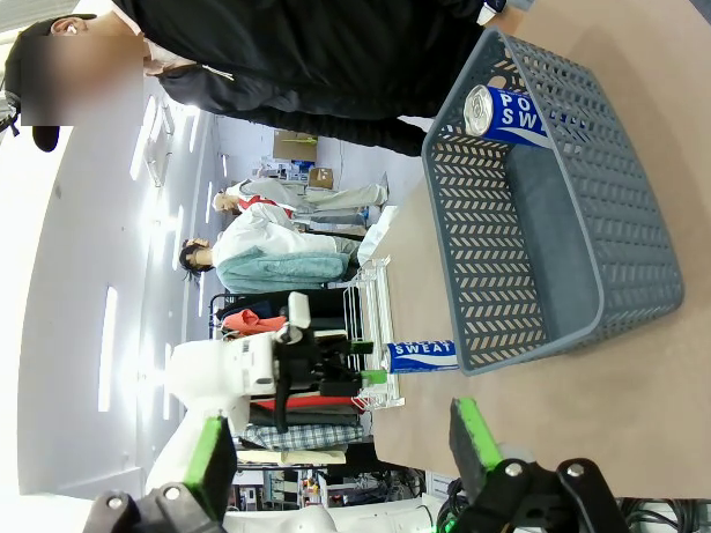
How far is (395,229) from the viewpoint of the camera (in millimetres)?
1165

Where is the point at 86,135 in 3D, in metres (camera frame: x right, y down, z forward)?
(-2.098, -1.028, 2.685)

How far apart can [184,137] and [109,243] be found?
7.038 feet

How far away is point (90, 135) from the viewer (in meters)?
2.748

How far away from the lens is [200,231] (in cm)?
506.7

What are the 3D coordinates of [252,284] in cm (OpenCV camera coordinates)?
(-49.9, 8.9, 199.1)

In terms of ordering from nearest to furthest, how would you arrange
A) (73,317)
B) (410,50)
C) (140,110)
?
(410,50) → (73,317) → (140,110)

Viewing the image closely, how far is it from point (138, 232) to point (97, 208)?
76.0 centimetres

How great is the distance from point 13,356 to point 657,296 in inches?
109.79

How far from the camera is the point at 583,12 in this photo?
0.389 meters

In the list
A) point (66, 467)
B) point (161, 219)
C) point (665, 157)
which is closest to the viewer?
point (665, 157)

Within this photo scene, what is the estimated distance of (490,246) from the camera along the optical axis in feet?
1.709

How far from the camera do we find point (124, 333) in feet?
10.915

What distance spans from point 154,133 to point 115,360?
7.699 ft

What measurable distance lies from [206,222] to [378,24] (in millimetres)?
4916

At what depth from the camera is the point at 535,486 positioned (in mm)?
87

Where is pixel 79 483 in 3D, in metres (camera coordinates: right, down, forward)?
(-2.019, 1.584, 2.286)

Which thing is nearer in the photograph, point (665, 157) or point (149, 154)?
point (665, 157)

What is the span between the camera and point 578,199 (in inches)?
11.40

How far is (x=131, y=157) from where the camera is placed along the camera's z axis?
3.462 metres

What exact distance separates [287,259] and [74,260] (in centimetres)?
185.0

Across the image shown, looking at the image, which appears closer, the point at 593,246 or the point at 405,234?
the point at 593,246

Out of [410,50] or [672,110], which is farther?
[410,50]
